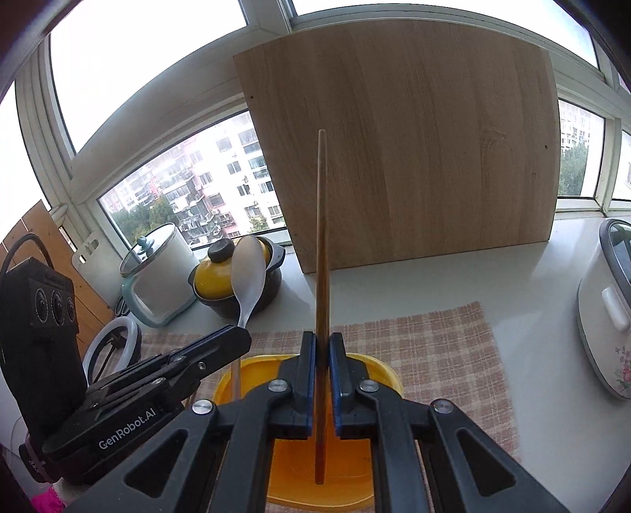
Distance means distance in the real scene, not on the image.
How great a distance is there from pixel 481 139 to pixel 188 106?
0.489m

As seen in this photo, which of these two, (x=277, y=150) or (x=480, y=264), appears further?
(x=480, y=264)

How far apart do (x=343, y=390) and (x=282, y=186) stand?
1.133 ft

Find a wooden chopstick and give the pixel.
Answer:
[322,276]

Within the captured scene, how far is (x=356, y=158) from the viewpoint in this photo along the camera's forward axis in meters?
0.326

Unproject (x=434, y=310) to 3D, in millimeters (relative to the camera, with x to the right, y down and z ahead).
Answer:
(176, 54, 334)

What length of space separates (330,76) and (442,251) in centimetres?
34.8

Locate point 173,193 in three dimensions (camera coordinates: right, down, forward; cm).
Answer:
(-36.2, -20.3, 50.7)

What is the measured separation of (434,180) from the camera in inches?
12.97

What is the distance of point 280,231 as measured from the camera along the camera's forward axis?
565 mm

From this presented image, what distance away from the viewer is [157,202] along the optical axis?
0.523 m

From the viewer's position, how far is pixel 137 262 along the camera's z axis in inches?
15.55

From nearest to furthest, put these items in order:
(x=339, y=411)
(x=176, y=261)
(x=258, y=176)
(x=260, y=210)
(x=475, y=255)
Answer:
(x=339, y=411) < (x=475, y=255) < (x=176, y=261) < (x=258, y=176) < (x=260, y=210)

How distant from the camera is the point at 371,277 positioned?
418mm

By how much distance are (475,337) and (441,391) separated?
9.3 centimetres

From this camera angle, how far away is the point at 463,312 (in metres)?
0.311

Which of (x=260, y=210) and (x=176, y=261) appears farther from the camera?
(x=260, y=210)

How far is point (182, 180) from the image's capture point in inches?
19.07
